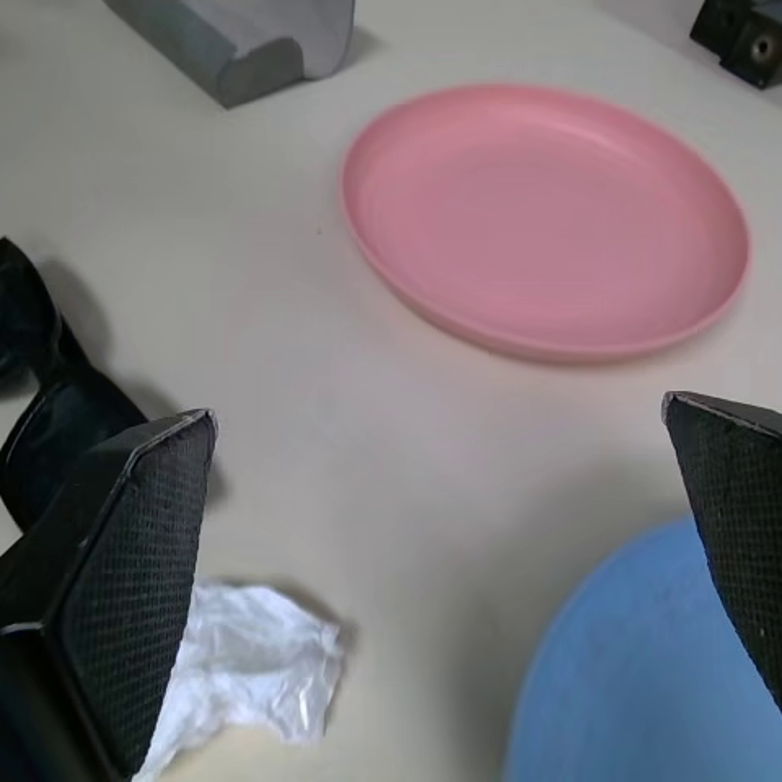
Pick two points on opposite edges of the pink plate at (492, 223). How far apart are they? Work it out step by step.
Real size ~ 19.2 cm
Opposite edges: (349, 223), (743, 223)
Apparent size = 743 - 349 = 394 px
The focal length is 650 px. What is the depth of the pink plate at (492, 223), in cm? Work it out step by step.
Distance = focal length * real size / apparent size = 650 * 19.2 / 394 = 31.7 cm
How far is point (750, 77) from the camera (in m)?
0.435
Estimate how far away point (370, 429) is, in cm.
24.1
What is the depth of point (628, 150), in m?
0.356
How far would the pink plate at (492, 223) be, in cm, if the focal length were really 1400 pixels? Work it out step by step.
Distance = focal length * real size / apparent size = 1400 * 19.2 / 394 = 68.2 cm
